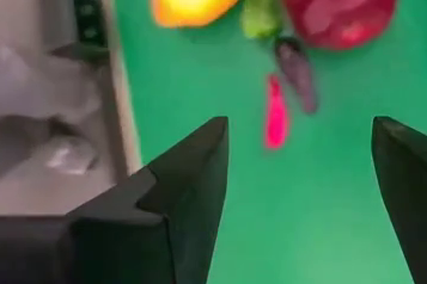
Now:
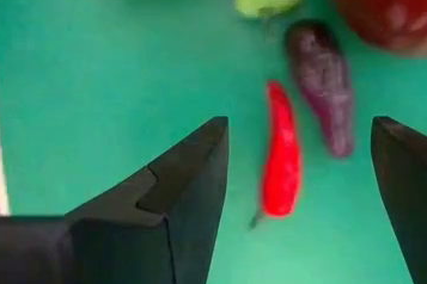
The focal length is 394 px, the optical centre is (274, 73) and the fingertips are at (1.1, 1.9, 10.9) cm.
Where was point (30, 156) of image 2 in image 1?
[148, 124]
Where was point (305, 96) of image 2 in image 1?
[283, 77]
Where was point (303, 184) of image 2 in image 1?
[290, 128]
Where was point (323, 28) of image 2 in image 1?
[289, 40]
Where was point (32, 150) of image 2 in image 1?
[149, 121]
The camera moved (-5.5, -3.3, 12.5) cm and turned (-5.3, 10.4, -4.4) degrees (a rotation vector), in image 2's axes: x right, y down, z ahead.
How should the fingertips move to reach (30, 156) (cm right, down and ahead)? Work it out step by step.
Same point in image 1: (148, 124)
Lens distortion: small
With the camera's turn undone = (148, 124) rotated by (5.3, -10.4, 4.4) degrees = (62, 76)
Shift in y = 76 − 156 = -80 px
Pixels from centre = 76 − 73 = 3 px
Depth = (focal length × move down − pixels from centre × move ahead) / shift = (394 × (-3.3) − 3 × 12.5) / (-80) = (-1300.2 − 37.5) / (-80) = -1337.7 / (-80) = 16.7 cm
Right of the camera = (x − centre x) × depth / focal length = (30 − 274) × 16.7 / 394 = -10.3 cm
Down from the camera = (y − centre y) × depth / focal length = (156 − 73) × 16.7 / 394 = 3.5 cm
Offset = (right, down, depth) − fingertips = (-10.3, 3.5, 16.7) − (1.1, 1.9, 10.9) = (-11.4, 1.6, 5.8) cm
If I closed now, would that point be between the fingertips? no
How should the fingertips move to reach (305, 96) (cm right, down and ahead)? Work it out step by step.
Same point in image 1: (283, 77)
Lens distortion: small
With the camera's turn undone = (283, 77) rotated by (5.3, -10.4, 4.4) degrees = (212, 38)
Shift in x = 212 − 305 = -93 px
Pixels from centre = 212 − 274 = -62 px
Depth = (focal length × move right − pixels from centre × move ahead) / shift = (394 × (-5.5) − (-62) × 12.5) / (-93) = (-2167 − (-775)) / (-93) = -1392 / (-93) = 15.0 cm
Right of the camera = (x − centre x) × depth / focal length = (305 − 274) × 15.0 / 394 = 1.2 cm
Down from the camera = (y − centre y) × depth / focal length = (96 − 73) × 15.0 / 394 = 0.9 cm
Offset = (right, down, depth) − fingertips = (1.2, 0.9, 15.0) − (1.1, 1.9, 10.9) = (0.1, -1.0, 4.1) cm
If I closed now, would that point be between the fingertips? no
